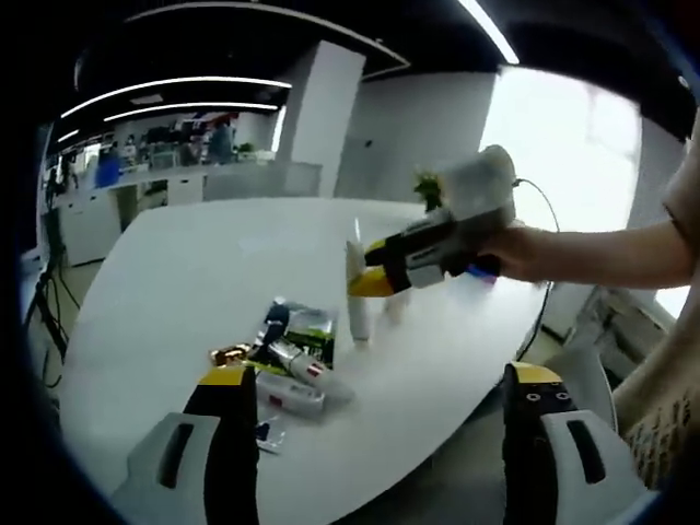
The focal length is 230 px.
(1) So how far away from us is point column 477, row 135 in this picture in feet? Round it. Leave out the unit.
Solution: 7
(2) So how far away from us is point column 303, row 214 in this picture in feet? Round it. Leave out the unit.
Solution: 3
(3) So how far away from us is point column 383, row 100 in this picture in feet? Round it. Leave out the unit.
Solution: 9
(4) So how far away from us is point column 200, row 289 in this picture in feet? Round it. Leave out the unit.
Solution: 1
(5) So how far away from us is point column 209, row 115 in this picture in feet? Round it. Leave out the unit.
Solution: 11
(6) So how far away from us is point column 396, row 168 in this picture in feet? Round it. Leave out the unit.
Solution: 9
(7) How much is the distance from point column 209, row 115 to point column 303, row 214 in feet? Round it. Leave out the unit.
Solution: 18
(8) Length of the straight line joining point column 200, row 289 and point column 517, row 341 in feet? Round it. Leave out the unit.
Solution: 2
